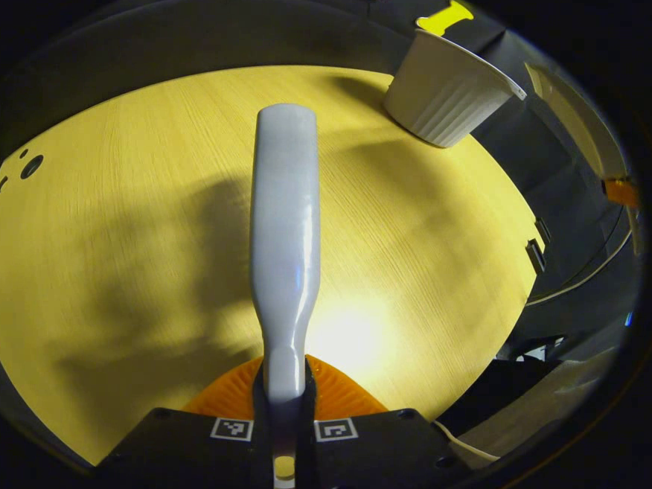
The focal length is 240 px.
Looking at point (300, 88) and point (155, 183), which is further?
point (300, 88)

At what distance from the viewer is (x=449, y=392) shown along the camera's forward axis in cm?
19.0

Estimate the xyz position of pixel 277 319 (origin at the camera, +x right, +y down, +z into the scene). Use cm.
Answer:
(-2.0, 3.6, 9.3)

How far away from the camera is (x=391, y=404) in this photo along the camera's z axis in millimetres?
166

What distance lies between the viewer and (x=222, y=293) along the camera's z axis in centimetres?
16.0

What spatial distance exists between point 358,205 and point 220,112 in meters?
0.211

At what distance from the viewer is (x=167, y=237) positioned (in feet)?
0.520

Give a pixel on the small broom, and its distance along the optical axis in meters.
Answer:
(286, 225), 0.099 meters

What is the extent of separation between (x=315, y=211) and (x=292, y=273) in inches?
1.30

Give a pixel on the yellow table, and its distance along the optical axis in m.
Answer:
[123,225], 0.148 m

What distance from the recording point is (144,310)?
0.131 meters

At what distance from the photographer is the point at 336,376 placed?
103mm

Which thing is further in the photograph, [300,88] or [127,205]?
[300,88]

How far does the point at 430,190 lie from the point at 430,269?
0.127 meters

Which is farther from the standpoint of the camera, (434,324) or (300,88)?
(300,88)

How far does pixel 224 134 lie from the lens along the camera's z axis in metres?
0.217

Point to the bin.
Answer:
(446, 97)

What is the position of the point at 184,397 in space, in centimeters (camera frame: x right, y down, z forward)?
(-10.0, 13.2, 11.9)

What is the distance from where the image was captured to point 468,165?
382mm

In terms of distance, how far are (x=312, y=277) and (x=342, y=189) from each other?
0.162m
